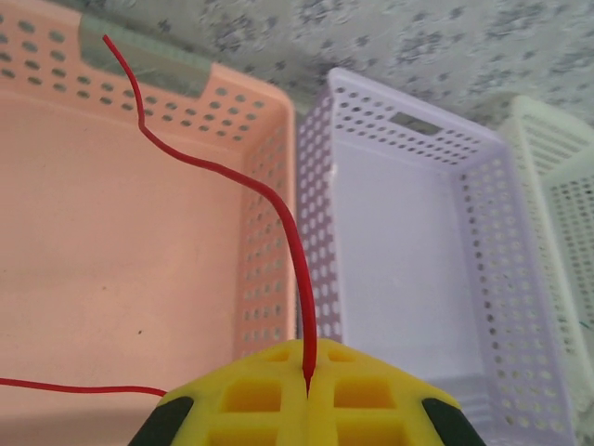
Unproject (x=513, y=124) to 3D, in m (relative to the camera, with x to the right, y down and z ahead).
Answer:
(0.245, -0.115, 0.416)

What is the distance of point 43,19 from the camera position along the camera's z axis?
209 mm

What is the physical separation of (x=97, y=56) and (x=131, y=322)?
0.585 feet

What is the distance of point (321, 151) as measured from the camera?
0.993ft

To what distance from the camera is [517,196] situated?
0.402 meters

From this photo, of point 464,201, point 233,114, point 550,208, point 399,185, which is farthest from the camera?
point 550,208

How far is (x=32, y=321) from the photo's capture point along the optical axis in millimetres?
224

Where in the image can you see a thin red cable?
(278, 210)

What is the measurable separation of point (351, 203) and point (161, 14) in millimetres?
248

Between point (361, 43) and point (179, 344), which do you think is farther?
point (361, 43)

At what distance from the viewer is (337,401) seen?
0.070m

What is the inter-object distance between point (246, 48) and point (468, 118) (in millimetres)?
312

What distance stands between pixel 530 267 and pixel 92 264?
40.7 cm

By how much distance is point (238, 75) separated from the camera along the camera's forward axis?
26.0cm

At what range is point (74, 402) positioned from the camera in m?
0.222

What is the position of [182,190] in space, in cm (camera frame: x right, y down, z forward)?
(-9.7, -2.7, 29.7)

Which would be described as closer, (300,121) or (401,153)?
(300,121)

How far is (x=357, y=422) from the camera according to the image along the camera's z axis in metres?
0.058
